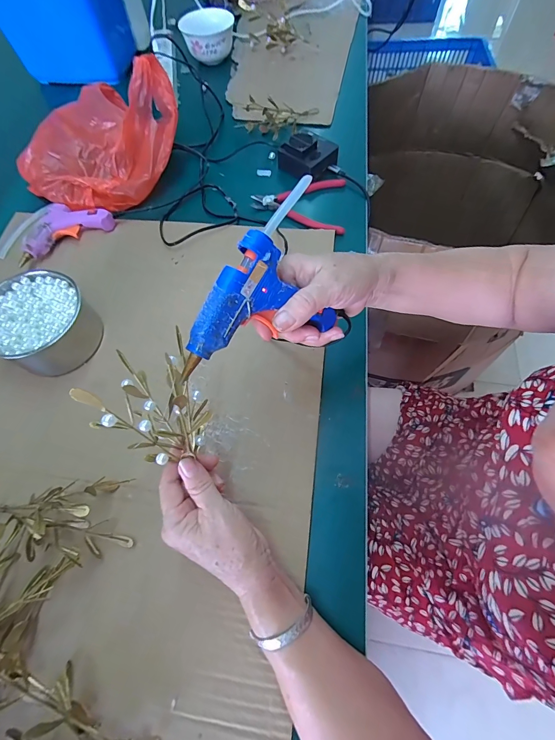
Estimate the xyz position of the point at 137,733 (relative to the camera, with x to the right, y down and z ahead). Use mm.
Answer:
(-115, 299, 275)

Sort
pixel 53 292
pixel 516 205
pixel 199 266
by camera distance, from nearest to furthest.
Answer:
pixel 53 292 < pixel 199 266 < pixel 516 205

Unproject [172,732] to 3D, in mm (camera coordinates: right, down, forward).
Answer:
(-87, 300, 276)

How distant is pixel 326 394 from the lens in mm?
399

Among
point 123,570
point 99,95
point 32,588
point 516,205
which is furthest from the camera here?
point 516,205

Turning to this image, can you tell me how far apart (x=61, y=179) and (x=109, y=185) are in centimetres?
6.7

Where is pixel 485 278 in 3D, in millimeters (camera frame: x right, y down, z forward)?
(210, -92, 337)

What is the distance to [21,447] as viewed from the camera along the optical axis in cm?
38.9

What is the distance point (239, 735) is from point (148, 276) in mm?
507

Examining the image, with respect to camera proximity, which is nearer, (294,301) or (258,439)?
(294,301)

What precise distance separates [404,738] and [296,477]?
0.665 ft

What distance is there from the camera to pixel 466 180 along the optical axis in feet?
2.961

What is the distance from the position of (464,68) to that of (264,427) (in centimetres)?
89.2

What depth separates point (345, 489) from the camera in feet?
1.186

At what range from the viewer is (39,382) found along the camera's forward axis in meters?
0.424

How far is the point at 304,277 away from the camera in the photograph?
10.80 inches

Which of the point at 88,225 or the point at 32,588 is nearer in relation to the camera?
the point at 32,588

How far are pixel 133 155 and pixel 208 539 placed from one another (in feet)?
1.854

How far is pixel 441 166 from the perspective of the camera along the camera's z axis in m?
0.906

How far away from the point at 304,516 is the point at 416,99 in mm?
941

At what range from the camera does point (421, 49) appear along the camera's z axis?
1401mm

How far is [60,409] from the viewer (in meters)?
0.410

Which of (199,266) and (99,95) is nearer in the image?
(199,266)
